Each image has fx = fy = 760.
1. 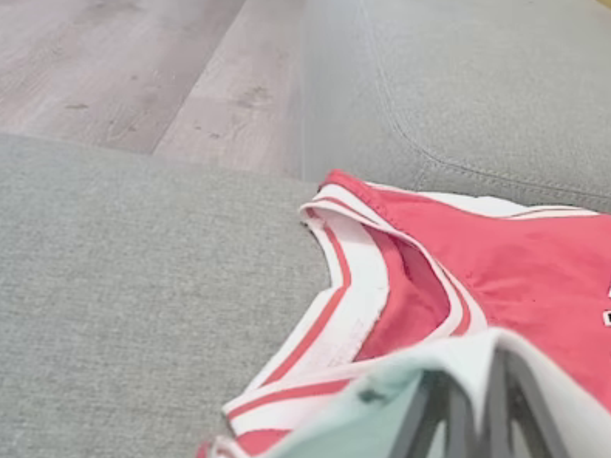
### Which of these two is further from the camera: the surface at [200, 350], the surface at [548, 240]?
That would be the surface at [548, 240].

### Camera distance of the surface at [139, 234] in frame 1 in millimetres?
About 312 mm.

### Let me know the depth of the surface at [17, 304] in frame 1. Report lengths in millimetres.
258 mm.

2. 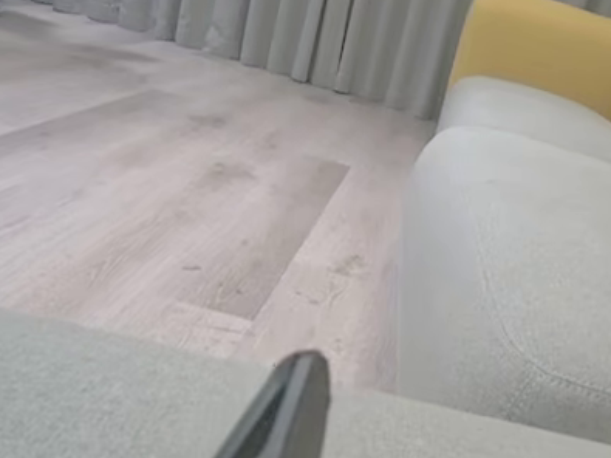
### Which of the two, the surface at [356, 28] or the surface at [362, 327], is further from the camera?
That would be the surface at [356, 28].

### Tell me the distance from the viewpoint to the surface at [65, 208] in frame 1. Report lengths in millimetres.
Estimated at 326 mm.

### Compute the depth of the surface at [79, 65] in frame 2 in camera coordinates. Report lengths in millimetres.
Around 2789 mm.

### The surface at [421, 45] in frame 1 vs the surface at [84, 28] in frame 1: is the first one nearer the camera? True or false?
True

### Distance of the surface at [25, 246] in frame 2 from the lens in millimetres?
Close to 1361 mm.

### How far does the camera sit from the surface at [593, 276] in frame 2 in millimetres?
About 715 mm.

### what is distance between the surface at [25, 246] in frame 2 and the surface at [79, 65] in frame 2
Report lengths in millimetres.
About 1562 mm, straight-line.

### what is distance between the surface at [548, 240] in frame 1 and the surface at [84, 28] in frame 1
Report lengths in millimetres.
Straight line: 1584 mm.

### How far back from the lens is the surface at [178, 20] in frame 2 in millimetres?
It's roughly 3777 mm from the lens.

